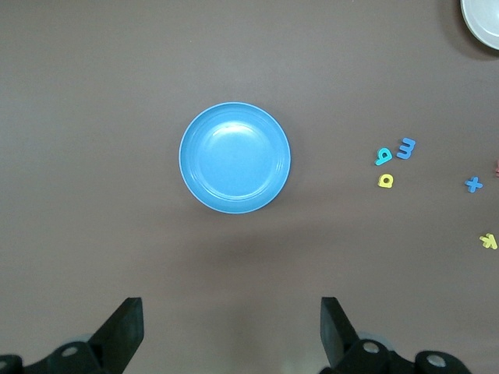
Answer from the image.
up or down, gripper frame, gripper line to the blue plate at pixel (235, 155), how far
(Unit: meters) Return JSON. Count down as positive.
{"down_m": -0.091}
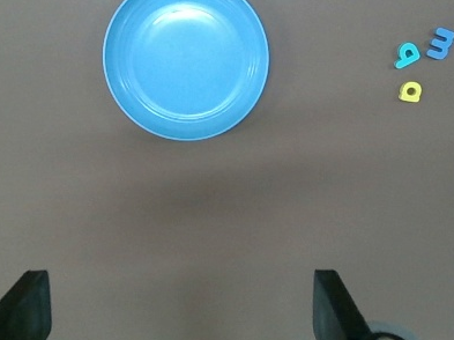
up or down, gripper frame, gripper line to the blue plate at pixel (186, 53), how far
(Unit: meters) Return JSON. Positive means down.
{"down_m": -0.098}
